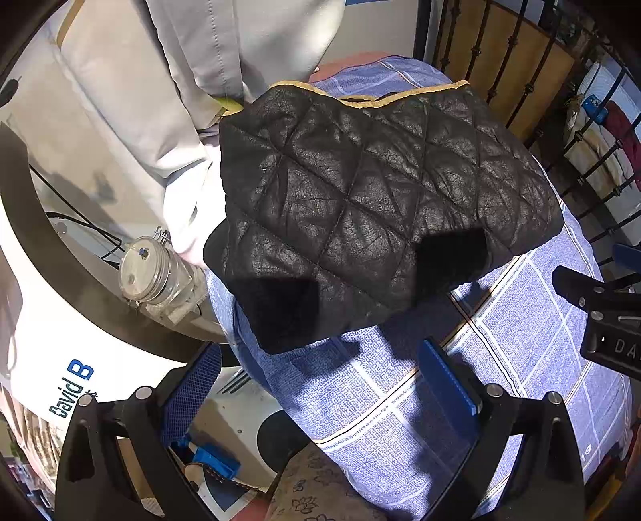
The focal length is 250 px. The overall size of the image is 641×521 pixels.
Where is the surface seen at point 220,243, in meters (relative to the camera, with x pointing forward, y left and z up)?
(0.283, 0.121, 0.033)

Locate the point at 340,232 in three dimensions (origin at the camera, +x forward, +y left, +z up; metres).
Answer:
(0.216, -0.018, 0.033)

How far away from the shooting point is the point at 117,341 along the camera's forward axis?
0.719ft

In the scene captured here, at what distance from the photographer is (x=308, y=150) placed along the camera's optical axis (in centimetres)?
21.1

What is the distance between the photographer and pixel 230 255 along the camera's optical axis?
0.833 ft

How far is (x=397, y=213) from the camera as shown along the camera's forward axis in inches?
8.63

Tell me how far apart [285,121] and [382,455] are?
0.399 m

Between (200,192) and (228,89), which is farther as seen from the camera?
(200,192)

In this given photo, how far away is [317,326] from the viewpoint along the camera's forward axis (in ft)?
0.796

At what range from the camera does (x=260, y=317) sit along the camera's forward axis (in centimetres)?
24.6

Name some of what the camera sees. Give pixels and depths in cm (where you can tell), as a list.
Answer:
- blue checked cloth (501,381)
- glass jar (156,277)
- dark-rimmed white round table (60,321)
- black quilted jacket (373,200): 21.9 cm

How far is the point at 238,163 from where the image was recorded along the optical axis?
0.708 feet

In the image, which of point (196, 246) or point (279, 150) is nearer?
point (279, 150)

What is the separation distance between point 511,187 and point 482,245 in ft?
0.296

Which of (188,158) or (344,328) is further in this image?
(188,158)

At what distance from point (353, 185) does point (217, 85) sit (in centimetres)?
24.4

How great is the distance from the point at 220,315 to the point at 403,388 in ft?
0.947

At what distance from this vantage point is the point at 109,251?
0.491 metres
